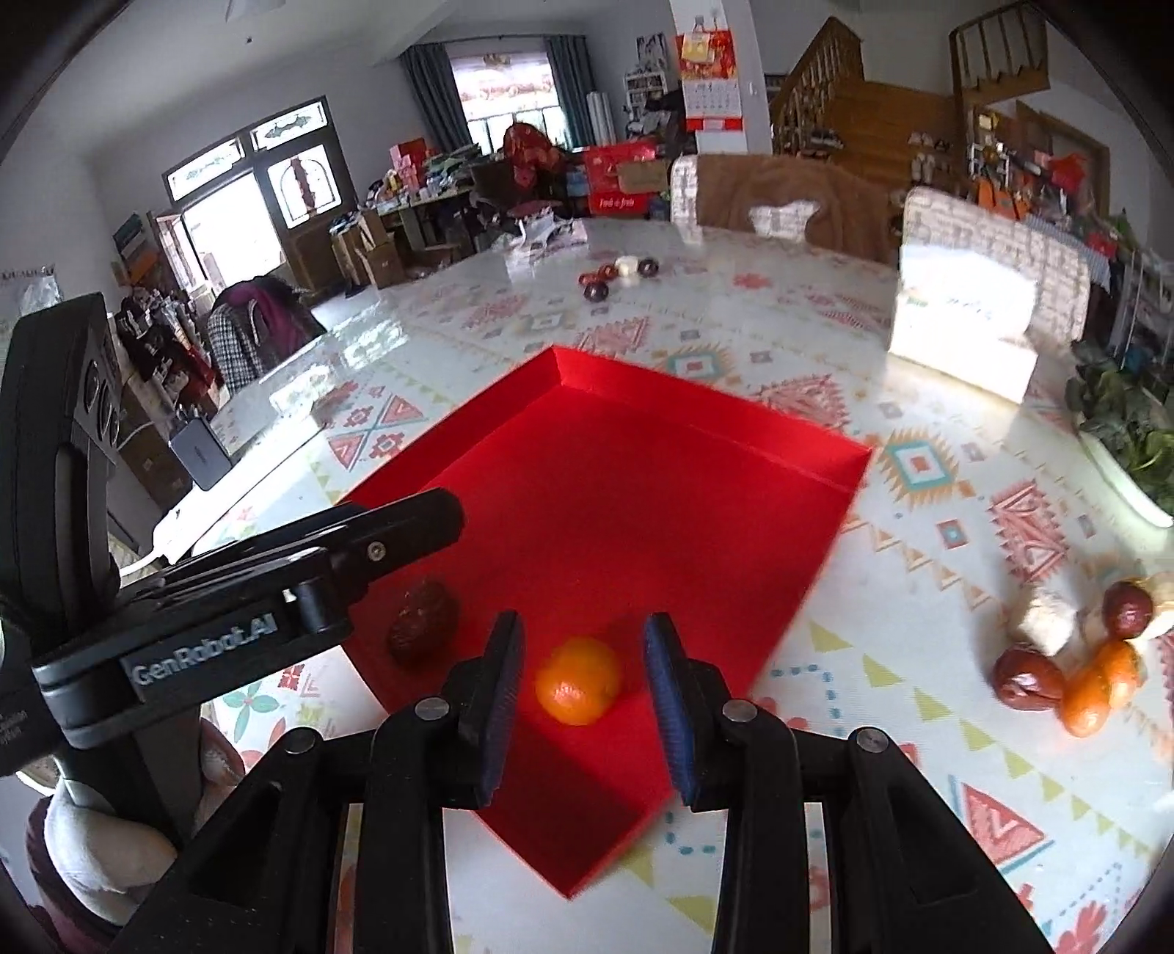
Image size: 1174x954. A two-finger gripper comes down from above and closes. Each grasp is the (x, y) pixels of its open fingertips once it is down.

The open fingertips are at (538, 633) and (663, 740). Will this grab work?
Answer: Yes

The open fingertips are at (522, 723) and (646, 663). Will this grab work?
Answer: Yes

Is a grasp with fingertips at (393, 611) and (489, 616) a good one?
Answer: Yes

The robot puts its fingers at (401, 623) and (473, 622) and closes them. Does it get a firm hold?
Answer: Yes

